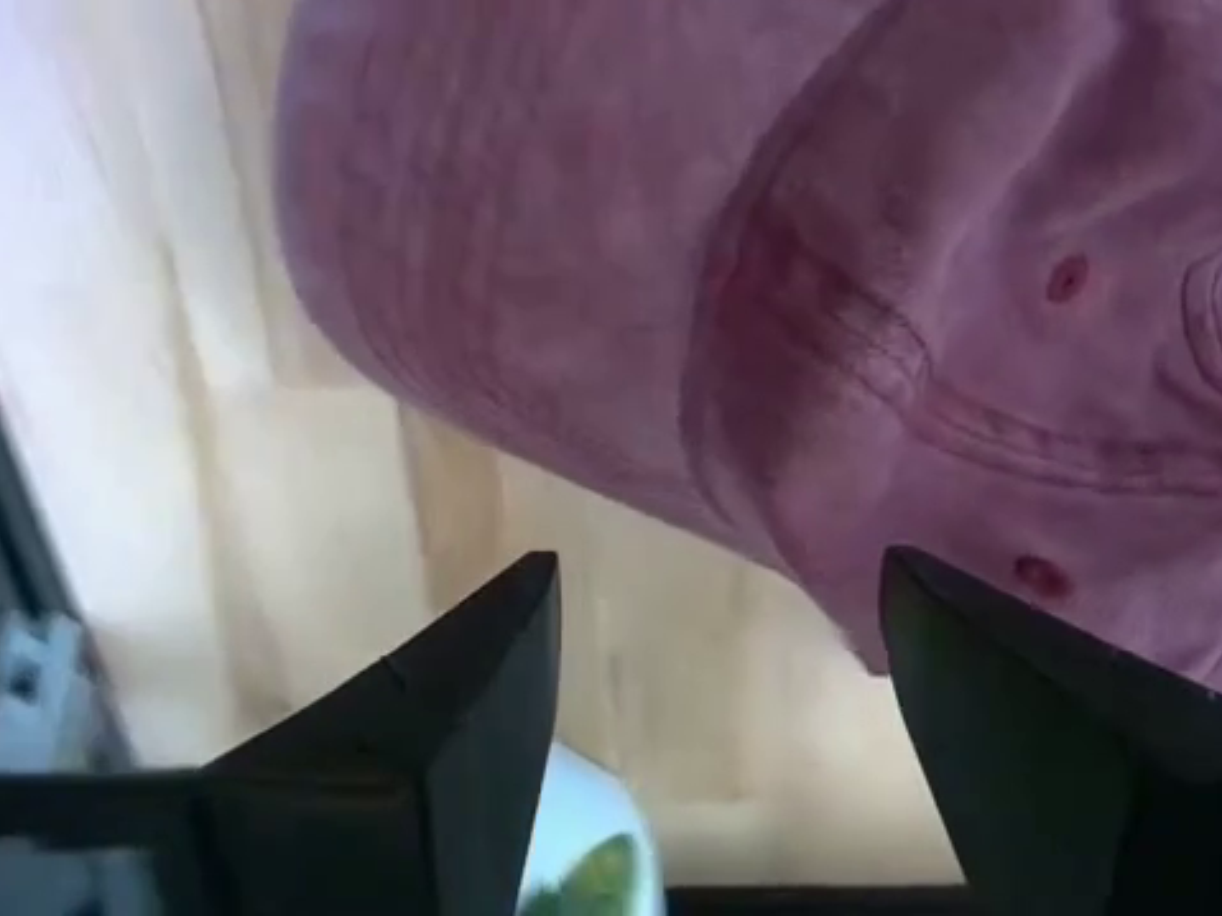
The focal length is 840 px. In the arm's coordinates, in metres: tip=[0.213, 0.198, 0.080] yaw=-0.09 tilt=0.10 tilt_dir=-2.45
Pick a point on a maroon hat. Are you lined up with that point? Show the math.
Maroon hat: at (876, 274)
Spot straight below the gripper: (736, 428)
Error right in the picture: about 0.022 m
Error up in the picture: about 0.031 m
Picture right, in the arm's axes = (cos(yaw), sin(yaw)) = (cos(-0.09), sin(-0.09)) = (0.996, -0.090)
Picture up, in the arm's axes = (-sin(yaw), cos(yaw)) = (0.090, 0.996)
Move = error right * picture right + error up * picture up = 0.022 * (0.996, -0.090) + 0.031 * (0.090, 0.996) = (0.025, 0.029) m
New position = tip + move = (0.213, 0.198) + (0.025, 0.029) = (0.238, 0.227) m
Distance to move = sqrt(0.025^2 + 0.029^2) = 0.038 m
Lined up (within 0.02 m)? 0.038 >= 0.02, so no
